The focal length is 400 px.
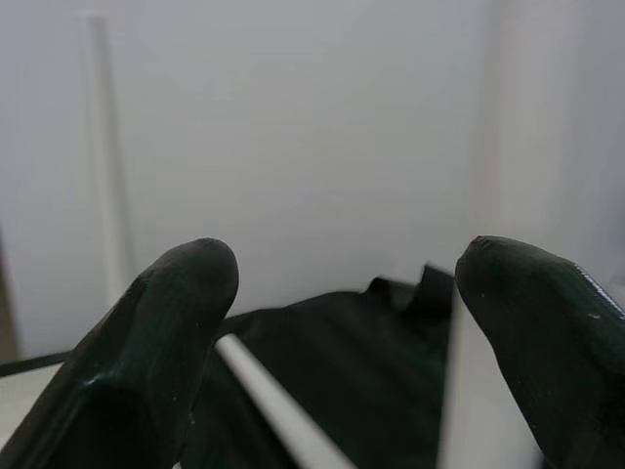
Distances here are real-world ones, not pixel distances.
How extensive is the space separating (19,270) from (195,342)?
63.2 centimetres

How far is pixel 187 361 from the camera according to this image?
0.07 metres

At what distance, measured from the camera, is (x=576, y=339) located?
0.201ft

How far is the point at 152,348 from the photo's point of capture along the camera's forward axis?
61 millimetres

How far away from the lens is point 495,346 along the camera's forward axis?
8.7 cm

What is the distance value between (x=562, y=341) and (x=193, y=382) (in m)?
0.06

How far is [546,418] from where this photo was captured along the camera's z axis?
70 mm

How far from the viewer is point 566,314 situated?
0.209ft

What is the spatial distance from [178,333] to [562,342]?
0.06 metres

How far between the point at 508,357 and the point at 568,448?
0.062 feet

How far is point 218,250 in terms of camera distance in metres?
0.09

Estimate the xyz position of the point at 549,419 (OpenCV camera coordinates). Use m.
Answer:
(0.041, 0.033, 0.069)

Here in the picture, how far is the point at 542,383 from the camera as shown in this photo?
0.07 metres

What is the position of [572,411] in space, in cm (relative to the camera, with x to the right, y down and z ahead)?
(4.1, 2.9, 6.3)

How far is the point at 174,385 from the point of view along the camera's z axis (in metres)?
0.06

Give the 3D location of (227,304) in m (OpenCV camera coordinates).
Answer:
(-0.020, 0.016, 0.090)
